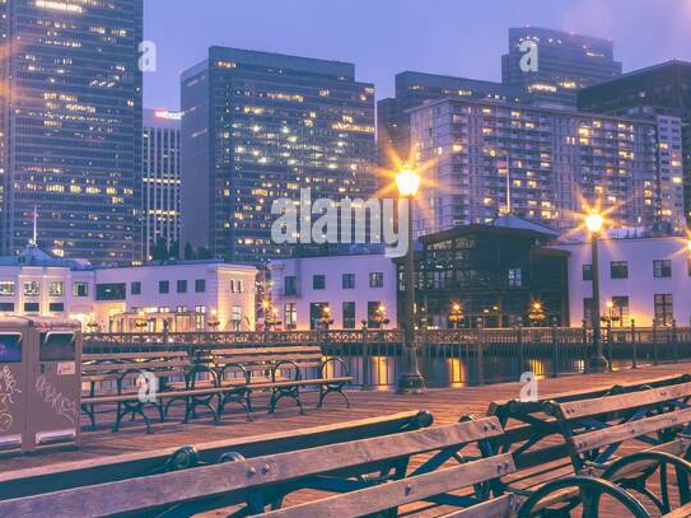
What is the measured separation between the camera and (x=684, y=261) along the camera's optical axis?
66486 millimetres

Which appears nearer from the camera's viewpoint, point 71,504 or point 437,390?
point 71,504

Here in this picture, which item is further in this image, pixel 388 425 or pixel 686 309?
pixel 686 309

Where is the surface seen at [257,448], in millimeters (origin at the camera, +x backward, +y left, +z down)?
(-4284, 411, 890)

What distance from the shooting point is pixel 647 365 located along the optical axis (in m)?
31.4

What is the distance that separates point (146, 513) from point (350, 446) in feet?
3.32

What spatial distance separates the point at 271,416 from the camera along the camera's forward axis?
51.5ft

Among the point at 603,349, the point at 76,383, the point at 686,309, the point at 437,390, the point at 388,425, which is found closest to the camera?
the point at 388,425

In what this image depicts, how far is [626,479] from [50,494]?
454cm

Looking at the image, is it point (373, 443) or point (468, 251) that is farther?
point (468, 251)

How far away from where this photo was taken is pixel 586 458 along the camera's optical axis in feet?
18.2

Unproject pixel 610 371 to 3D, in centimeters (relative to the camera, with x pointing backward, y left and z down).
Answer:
(-2797, -804, 343)

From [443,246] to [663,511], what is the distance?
7059 centimetres

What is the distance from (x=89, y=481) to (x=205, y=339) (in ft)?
141

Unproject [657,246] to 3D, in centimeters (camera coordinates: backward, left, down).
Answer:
(-6857, -2312, -88)

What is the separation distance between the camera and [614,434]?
5.44m

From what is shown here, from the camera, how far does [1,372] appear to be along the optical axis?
10584 millimetres

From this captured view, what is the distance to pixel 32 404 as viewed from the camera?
1097 cm

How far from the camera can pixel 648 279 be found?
6881 cm

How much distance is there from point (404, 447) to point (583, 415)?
1793 millimetres

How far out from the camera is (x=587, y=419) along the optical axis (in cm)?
623

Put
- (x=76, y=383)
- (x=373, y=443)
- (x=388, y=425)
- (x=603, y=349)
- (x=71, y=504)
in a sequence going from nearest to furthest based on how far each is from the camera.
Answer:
(x=71, y=504)
(x=373, y=443)
(x=388, y=425)
(x=76, y=383)
(x=603, y=349)

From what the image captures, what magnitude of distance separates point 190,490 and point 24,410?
28.0 ft
